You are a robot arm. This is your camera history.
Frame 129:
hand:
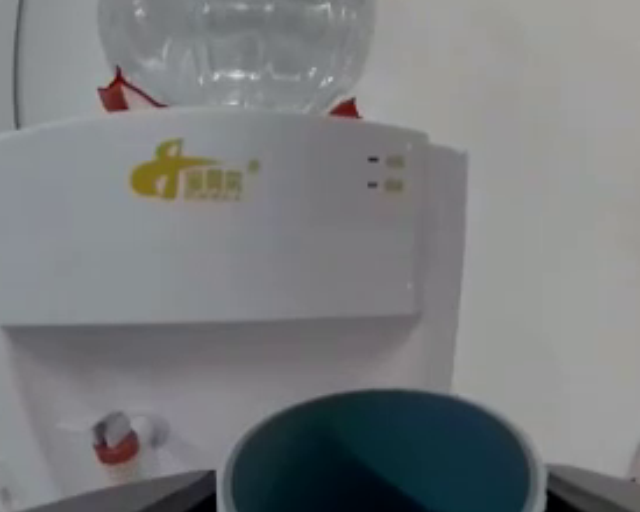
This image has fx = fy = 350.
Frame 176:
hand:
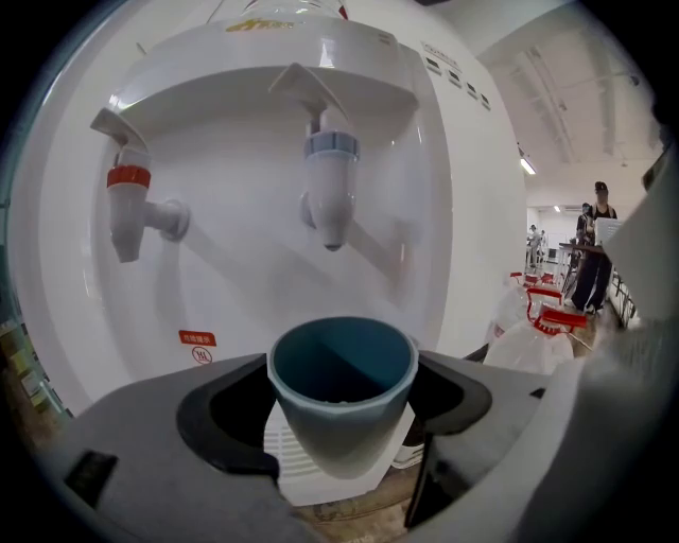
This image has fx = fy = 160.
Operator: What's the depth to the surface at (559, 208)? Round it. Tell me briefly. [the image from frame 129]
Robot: Looks like 50 cm.
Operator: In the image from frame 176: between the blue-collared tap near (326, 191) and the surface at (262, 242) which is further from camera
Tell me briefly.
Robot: the surface at (262, 242)
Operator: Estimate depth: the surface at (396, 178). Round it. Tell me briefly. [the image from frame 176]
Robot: 11 cm or so.
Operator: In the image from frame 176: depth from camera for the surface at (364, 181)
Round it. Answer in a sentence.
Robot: The camera is 11 cm from the surface at (364, 181).
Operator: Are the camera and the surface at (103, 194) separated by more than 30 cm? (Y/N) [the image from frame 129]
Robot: N
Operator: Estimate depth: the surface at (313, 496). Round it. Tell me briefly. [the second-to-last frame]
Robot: 9 cm.
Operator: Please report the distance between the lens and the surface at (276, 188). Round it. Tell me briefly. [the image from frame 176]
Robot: Estimated at 10 cm.
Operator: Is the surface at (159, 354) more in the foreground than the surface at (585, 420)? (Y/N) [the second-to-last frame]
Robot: Y
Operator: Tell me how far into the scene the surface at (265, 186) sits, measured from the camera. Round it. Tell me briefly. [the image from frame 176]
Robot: 10 cm.
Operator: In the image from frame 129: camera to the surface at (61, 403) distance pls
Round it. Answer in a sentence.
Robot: I'd say 19 cm.
